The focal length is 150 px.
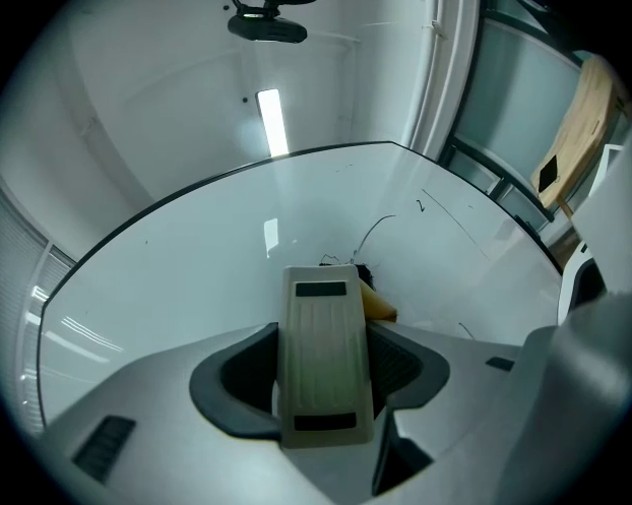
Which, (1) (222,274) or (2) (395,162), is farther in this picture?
(2) (395,162)

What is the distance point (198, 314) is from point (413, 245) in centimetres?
24.2

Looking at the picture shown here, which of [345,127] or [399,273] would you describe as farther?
[345,127]

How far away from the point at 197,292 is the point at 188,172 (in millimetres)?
1542

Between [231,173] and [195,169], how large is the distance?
1.326 m

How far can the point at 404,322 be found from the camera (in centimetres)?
11.8

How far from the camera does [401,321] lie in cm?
11.9

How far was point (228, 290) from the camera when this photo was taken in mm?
127

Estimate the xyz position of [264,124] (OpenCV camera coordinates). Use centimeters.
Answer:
(-42.9, -107.3, 102.3)

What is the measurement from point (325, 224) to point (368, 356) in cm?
14.6

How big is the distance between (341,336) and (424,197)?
30.0cm

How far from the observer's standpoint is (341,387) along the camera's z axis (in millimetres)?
64

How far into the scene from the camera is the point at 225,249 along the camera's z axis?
0.154 metres

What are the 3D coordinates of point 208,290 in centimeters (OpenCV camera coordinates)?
(-10.1, 3.6, 12.5)

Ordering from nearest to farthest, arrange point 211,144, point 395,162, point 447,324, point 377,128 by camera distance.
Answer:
point 447,324 → point 395,162 → point 211,144 → point 377,128

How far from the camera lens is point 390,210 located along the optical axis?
21.2 centimetres

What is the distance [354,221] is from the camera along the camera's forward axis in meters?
0.192

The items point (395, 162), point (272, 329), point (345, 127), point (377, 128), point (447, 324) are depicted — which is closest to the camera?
point (272, 329)

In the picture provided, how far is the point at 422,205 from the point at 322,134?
2284 millimetres

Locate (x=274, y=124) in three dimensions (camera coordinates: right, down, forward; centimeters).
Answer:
(-35.6, -111.0, 107.2)

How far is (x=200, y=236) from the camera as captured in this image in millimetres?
162

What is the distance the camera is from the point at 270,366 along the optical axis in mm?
71

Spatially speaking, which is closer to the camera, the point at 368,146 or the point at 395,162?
the point at 395,162
